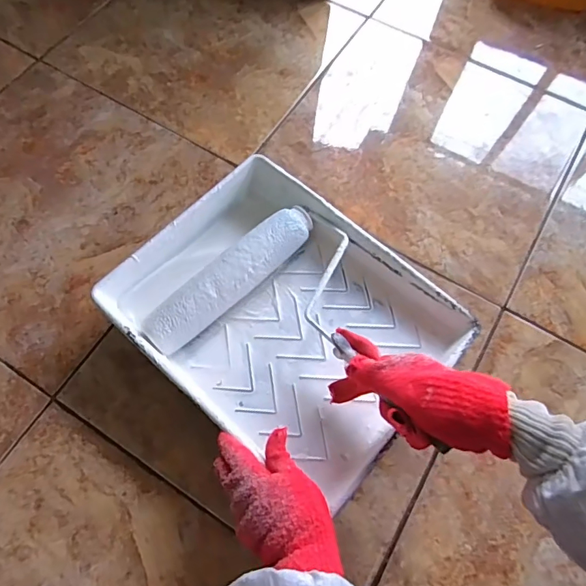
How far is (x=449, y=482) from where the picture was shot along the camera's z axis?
530mm

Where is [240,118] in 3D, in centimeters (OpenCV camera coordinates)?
(-8.4, -27.0, 71.9)

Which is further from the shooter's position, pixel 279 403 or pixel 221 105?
pixel 221 105

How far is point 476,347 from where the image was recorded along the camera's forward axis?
600 millimetres

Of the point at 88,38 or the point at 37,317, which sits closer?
the point at 37,317

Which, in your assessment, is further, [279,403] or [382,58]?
[382,58]

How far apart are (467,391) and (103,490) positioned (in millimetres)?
386

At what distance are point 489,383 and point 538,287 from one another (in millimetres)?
301

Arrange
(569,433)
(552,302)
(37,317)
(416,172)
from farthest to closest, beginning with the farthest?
1. (416,172)
2. (552,302)
3. (37,317)
4. (569,433)

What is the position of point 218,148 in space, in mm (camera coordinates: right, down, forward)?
(-115, -217, 692)

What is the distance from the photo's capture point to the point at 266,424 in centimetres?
50.3

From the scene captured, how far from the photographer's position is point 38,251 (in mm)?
594

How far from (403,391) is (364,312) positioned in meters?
0.167

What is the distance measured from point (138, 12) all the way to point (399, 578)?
92.3cm

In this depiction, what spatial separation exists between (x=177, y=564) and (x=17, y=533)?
17.3cm

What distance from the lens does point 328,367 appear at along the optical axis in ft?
1.754

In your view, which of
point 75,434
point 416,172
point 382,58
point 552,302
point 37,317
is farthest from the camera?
point 382,58

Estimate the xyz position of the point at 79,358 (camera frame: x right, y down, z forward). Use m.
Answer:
(-0.263, 0.080, 0.544)

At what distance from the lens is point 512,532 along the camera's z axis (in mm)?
516

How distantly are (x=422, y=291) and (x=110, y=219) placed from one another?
421 mm

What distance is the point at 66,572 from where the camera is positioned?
0.452 metres

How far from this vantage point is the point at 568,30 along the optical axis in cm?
87.3

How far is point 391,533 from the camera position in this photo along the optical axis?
502 millimetres
